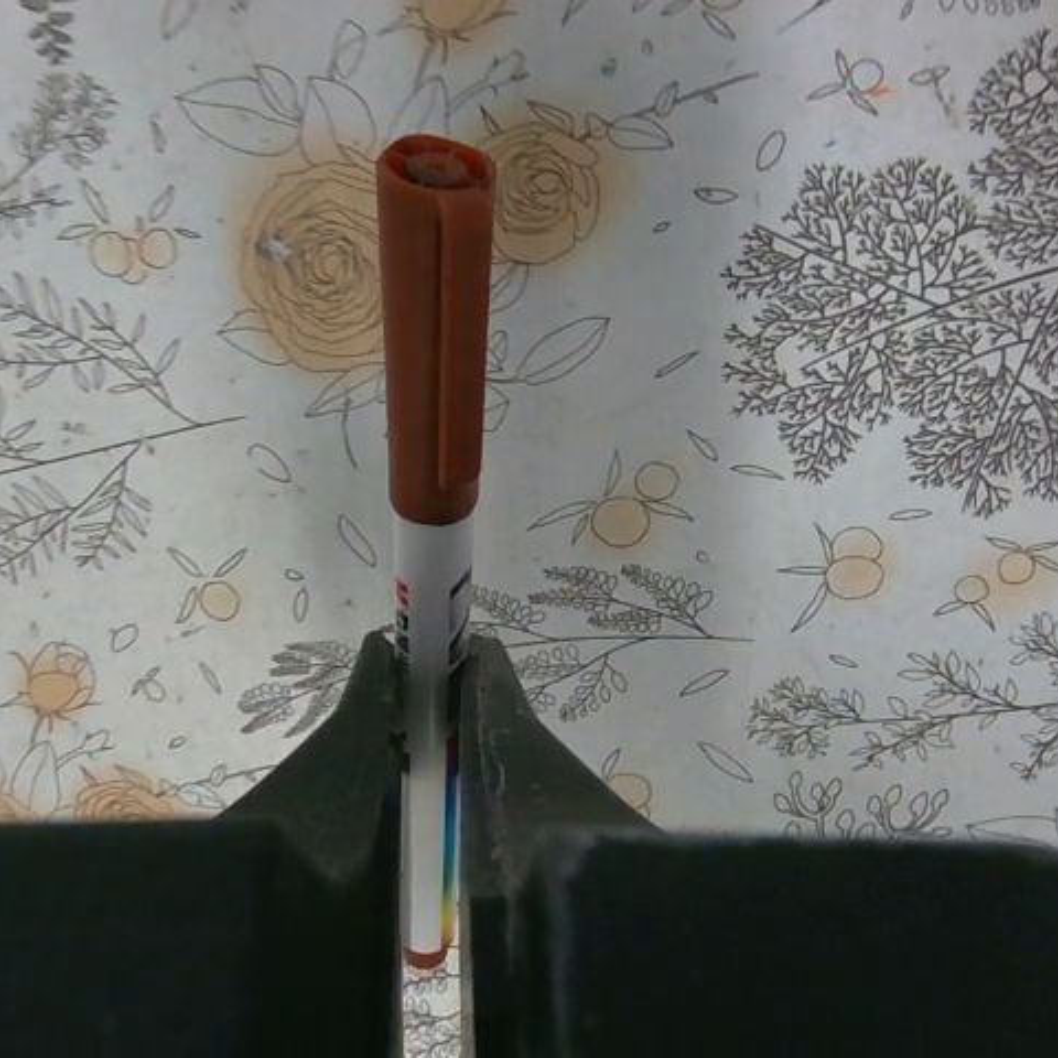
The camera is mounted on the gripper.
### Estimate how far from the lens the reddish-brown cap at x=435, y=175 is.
93 millimetres

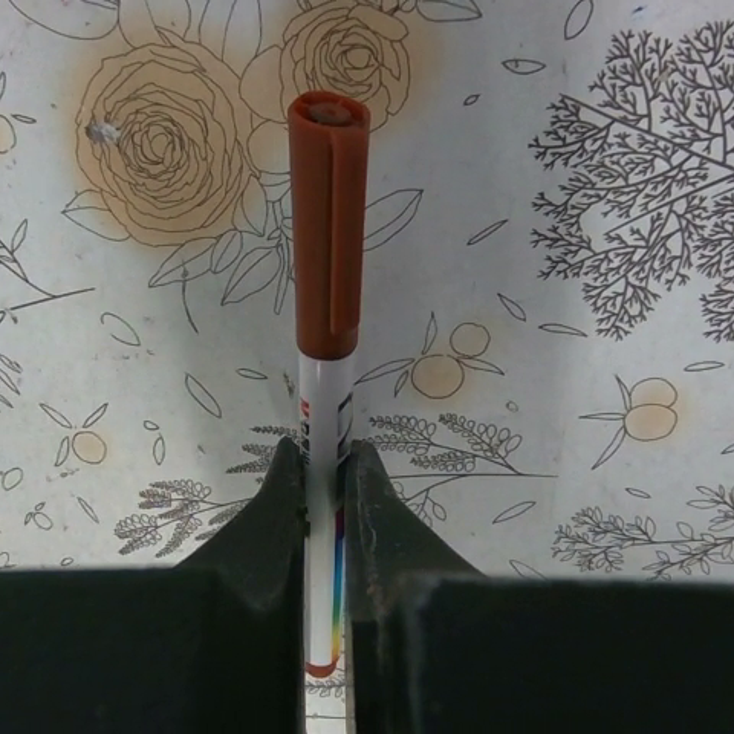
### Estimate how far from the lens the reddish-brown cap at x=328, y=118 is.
95 millimetres

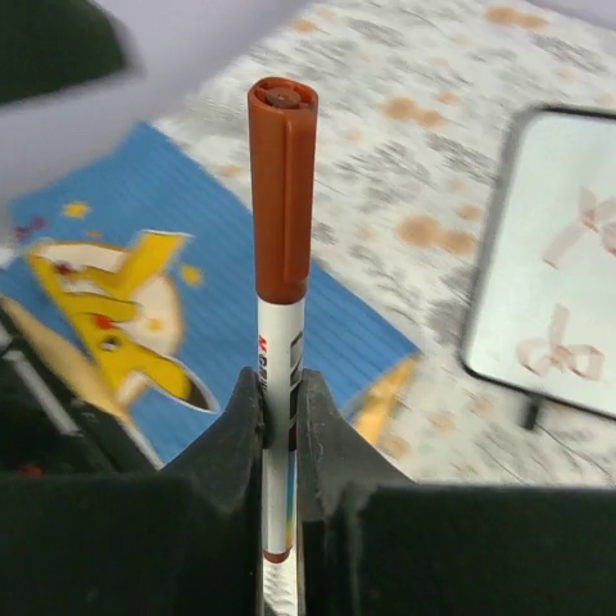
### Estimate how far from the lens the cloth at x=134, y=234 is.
615 millimetres

